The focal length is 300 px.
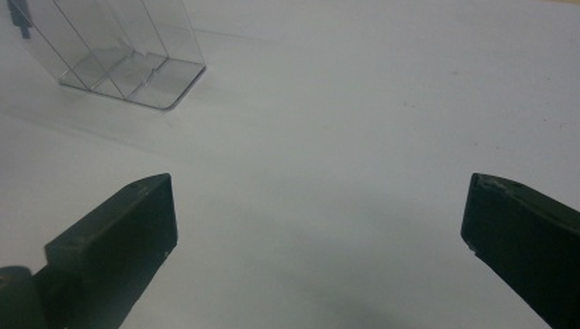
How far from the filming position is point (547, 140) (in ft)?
0.598

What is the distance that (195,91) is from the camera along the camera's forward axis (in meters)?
0.244

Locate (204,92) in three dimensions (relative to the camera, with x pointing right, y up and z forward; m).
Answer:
(-0.068, 0.057, 0.241)

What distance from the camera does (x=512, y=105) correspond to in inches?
7.90

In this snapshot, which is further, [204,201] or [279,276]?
[204,201]

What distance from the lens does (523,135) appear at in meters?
0.186

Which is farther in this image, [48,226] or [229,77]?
[229,77]

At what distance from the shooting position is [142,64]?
0.758 feet

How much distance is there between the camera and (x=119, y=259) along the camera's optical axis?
0.064m

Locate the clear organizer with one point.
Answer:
(119,46)

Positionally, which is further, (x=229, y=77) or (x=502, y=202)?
(x=229, y=77)

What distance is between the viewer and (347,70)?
0.238 m

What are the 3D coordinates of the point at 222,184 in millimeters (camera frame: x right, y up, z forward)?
(-42, -13, 188)

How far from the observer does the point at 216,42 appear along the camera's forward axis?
28.1cm

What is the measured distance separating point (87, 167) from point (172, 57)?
117 millimetres

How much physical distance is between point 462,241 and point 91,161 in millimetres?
238

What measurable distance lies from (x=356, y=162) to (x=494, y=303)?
9.7 cm

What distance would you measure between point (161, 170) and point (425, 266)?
16.7cm
